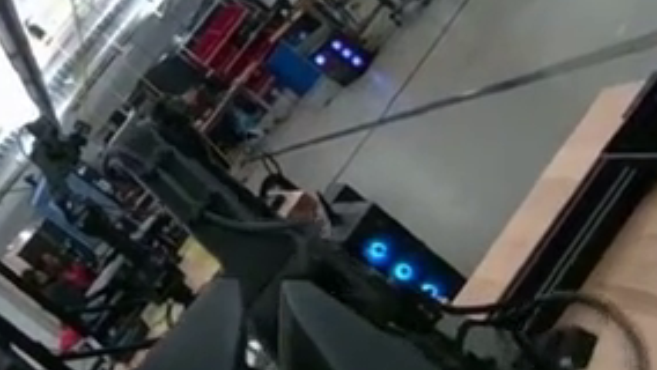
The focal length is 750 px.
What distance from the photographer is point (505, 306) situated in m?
0.762

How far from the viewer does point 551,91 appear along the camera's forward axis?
3271 mm

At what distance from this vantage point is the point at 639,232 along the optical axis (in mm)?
721

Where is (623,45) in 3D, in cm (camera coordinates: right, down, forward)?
(109.4, -53.1, 306.9)

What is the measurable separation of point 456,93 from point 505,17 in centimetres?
58.6

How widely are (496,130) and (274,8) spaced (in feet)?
7.273

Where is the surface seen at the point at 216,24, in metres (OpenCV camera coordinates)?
(-0.762, -1.080, 4.994)

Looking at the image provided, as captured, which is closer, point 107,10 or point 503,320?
point 503,320

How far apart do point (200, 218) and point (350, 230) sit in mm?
1991

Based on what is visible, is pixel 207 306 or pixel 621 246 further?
pixel 621 246

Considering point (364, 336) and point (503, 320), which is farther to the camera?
point (503, 320)

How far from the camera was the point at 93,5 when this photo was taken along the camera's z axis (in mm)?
4704

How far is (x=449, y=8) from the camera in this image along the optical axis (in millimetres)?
5118

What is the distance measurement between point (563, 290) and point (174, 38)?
4475mm

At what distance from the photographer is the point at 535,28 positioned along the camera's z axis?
3.930 meters

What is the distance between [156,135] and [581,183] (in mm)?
444

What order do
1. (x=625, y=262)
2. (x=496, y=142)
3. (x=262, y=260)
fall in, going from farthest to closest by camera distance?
(x=496, y=142) > (x=625, y=262) > (x=262, y=260)

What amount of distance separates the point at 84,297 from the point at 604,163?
2.910m

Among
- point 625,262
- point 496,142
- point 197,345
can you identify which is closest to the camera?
point 197,345

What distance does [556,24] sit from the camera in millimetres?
3768

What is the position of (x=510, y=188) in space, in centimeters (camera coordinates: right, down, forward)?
(65.6, 1.3, 294.8)

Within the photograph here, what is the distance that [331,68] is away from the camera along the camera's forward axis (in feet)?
17.146

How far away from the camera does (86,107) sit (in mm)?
4722
